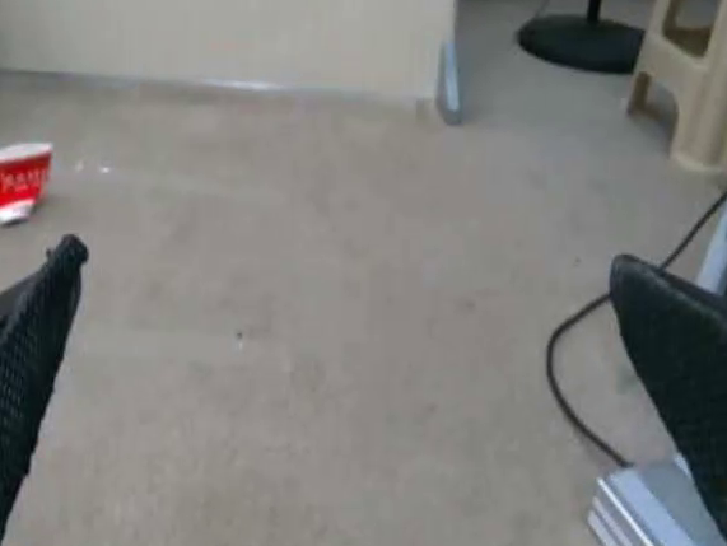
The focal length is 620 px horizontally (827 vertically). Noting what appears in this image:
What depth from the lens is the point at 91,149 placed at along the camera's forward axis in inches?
46.27

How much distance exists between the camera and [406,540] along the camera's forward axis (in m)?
0.573

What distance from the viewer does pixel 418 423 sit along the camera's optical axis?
694 millimetres

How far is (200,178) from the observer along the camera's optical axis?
1.104m

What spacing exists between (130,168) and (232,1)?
1.470ft

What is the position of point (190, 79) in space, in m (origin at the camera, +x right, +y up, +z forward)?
(-0.421, 0.348, 1.470)

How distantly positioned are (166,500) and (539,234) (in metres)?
0.700

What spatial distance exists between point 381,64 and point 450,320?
0.732 m

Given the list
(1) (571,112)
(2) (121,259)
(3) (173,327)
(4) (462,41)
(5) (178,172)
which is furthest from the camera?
(4) (462,41)

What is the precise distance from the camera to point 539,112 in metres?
1.488

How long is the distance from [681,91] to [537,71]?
47.7 cm

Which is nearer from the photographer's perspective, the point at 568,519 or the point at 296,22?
the point at 568,519

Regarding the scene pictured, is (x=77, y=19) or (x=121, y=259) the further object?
(x=77, y=19)

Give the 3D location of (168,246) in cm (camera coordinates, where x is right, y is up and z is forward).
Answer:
(-30.3, 2.9, 93.6)

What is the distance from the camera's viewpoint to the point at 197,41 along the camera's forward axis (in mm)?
1435

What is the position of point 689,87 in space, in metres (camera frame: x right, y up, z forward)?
(0.631, 0.271, 1.275)

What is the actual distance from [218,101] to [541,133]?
28.28 inches

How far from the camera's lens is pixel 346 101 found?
1444 mm

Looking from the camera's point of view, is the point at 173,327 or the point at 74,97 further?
the point at 74,97

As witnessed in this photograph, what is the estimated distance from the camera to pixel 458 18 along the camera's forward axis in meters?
2.120

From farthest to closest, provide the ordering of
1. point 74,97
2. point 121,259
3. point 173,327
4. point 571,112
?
point 571,112, point 74,97, point 121,259, point 173,327

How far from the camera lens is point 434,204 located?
1.099 meters

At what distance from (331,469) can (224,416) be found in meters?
0.132
